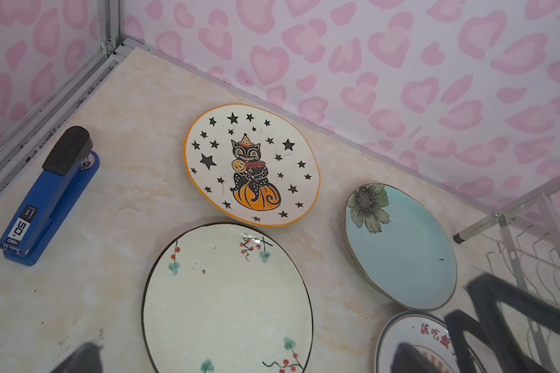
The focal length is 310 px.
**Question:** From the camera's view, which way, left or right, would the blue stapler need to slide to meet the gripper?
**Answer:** right

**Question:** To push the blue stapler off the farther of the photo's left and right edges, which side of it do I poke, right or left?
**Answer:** left

